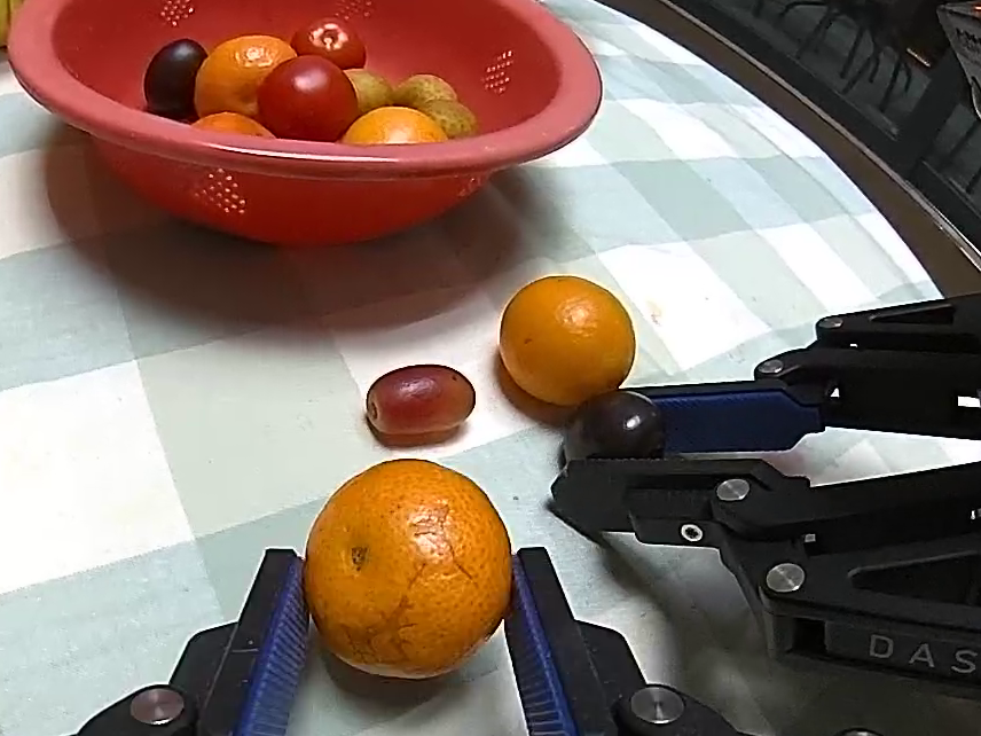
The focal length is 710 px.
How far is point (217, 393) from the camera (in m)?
0.18
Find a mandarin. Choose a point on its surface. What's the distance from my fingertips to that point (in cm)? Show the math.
Where the fingertips would meet: at (401, 575), depth: about 13.1 cm
Mandarin: at (408, 584), depth: about 10.7 cm
Ahead = object depth - fingertip depth = 10.7 - 13.1 = -2.4 cm
Right of the fingertips: about 0.1 cm
Down from the fingertips: about -0.5 cm
Distance = sqrt(ahead^2 + right^2 + down^2) = sqrt((-2.4)^2 + 0.1^2 + (-0.5)^2) = 2.5 cm
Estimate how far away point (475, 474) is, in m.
0.18
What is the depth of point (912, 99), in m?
1.78
